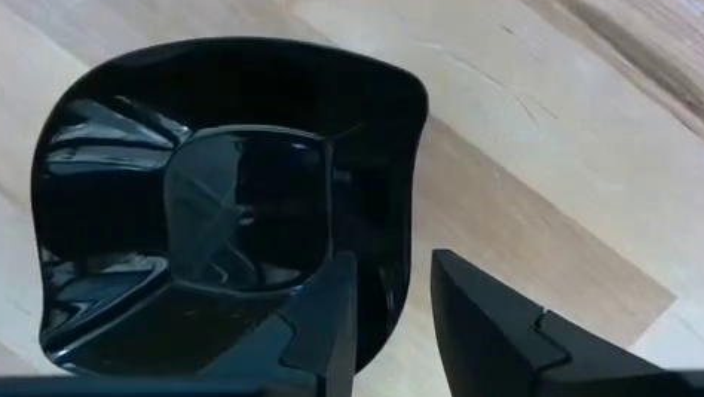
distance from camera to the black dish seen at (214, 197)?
0.117 meters.

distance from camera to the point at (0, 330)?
0.150 meters.

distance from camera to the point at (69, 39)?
0.128 meters.

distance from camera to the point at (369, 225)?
0.111 meters.

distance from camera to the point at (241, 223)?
0.118 meters.

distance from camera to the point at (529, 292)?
0.122 meters.

